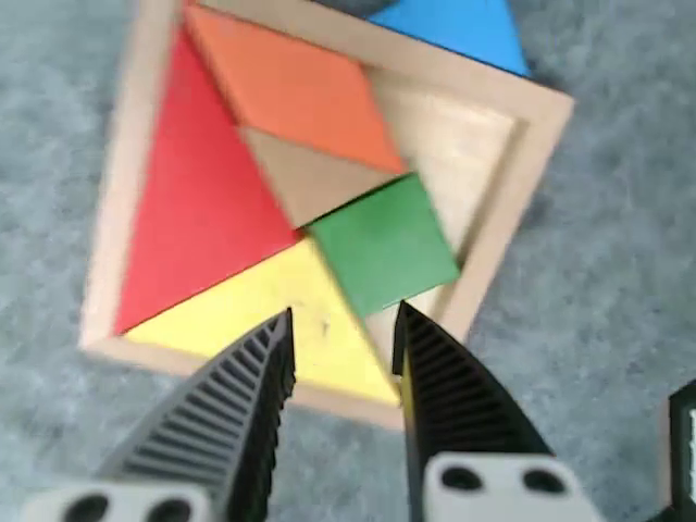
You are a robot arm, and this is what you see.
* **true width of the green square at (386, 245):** 1.4 inches.
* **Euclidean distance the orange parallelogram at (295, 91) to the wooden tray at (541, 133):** 2.5 inches.
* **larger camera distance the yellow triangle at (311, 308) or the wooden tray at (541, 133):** The yellow triangle.
